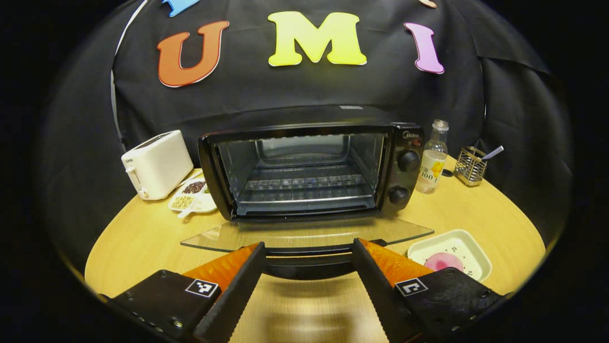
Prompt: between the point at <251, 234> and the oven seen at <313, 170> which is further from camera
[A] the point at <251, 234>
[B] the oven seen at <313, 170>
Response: B

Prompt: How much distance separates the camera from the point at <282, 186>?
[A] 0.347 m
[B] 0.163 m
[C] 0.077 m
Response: A

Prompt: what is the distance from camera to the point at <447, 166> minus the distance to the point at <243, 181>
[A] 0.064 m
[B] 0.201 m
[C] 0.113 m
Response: C

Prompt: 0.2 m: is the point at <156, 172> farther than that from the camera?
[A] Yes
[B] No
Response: A

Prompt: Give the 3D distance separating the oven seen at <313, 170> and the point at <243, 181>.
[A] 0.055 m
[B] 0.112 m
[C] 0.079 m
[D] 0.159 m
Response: D

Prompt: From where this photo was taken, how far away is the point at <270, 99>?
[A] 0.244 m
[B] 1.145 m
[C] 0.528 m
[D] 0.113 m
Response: C

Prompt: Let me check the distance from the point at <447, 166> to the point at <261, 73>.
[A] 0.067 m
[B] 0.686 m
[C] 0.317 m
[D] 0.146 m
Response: B

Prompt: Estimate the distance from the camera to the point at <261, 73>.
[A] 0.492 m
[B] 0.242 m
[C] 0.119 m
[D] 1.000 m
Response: A

